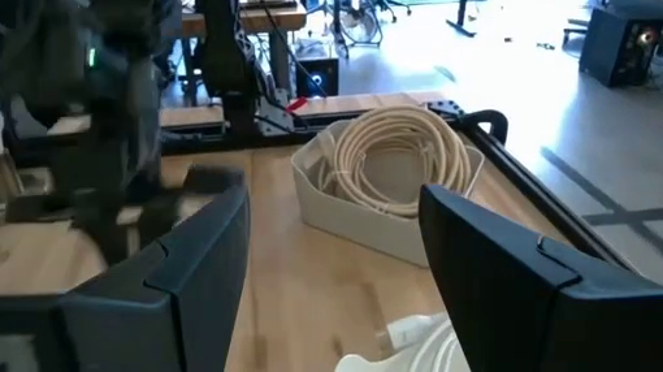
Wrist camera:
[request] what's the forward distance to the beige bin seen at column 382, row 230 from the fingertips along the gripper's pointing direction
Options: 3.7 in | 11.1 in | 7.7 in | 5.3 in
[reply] 11.1 in
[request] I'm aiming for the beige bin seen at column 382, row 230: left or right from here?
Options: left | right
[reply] right
